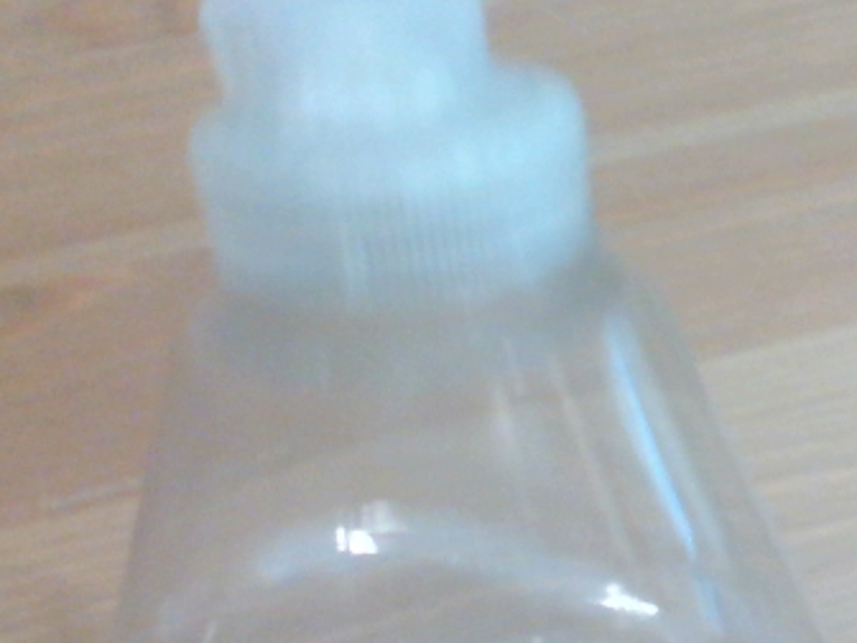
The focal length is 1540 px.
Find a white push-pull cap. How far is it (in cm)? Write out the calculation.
Location: (386, 164)
Edges: (195, 131), (577, 107)
Size in the image = √((577 - 195)² + (131 - 107)²) = 383 px
Physical size ≈ 7.8 cm
Depth = focal length · physical size / size in the image = 1540 · 7.8 / 383 = 31.4 cm
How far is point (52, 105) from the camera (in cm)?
31.2
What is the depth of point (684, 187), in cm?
32.5
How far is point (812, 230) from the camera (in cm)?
32.5
